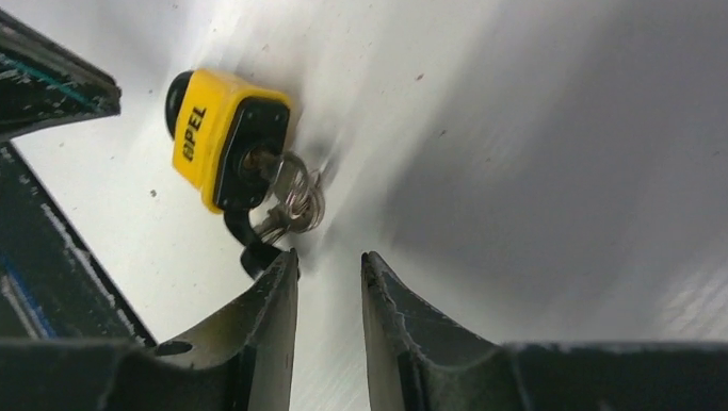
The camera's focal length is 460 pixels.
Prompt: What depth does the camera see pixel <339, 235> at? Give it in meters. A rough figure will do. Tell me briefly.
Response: The camera is separated from pixel <339, 235> by 0.17 m.

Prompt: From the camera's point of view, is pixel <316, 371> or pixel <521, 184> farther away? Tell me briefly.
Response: Ranking pixel <521, 184> and pixel <316, 371> by depth, the farther comes out as pixel <316, 371>.

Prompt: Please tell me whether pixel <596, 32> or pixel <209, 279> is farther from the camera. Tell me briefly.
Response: Comparing pixel <596, 32> with pixel <209, 279>, the object at greater depth is pixel <209, 279>.

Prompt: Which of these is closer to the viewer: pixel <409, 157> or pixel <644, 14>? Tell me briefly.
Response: Of pixel <409, 157> and pixel <644, 14>, the one in front from the camera's view is pixel <644, 14>.

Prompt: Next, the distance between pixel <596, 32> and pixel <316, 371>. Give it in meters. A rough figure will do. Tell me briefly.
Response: The estimated distance from pixel <316, 371> to pixel <596, 32> is 0.15 m.

